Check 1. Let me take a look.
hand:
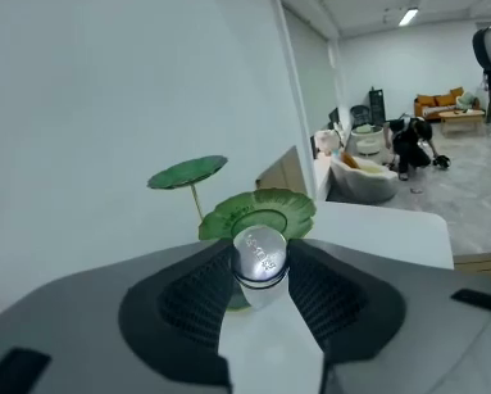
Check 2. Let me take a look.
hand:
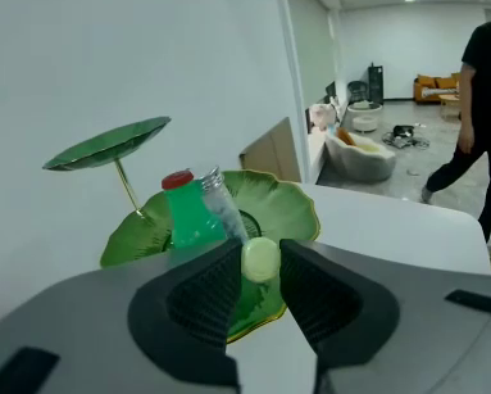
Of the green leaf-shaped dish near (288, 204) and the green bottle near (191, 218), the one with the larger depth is the green leaf-shaped dish.
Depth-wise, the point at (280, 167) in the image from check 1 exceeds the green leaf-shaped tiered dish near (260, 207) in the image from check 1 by 0.8 m.
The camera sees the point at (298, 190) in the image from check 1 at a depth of 1.5 m.
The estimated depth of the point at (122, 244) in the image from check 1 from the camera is 0.5 m.
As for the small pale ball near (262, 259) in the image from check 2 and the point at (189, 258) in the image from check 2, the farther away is the small pale ball near (262, 259) in the image from check 2.
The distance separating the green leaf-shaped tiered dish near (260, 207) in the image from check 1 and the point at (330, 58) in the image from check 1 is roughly 5.2 m.
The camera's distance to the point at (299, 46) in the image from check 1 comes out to 2.1 m.
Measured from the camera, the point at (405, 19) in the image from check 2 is 2.6 m away.
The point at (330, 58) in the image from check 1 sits 3.7 m from the camera.
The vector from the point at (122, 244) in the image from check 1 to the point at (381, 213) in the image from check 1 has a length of 0.7 m.
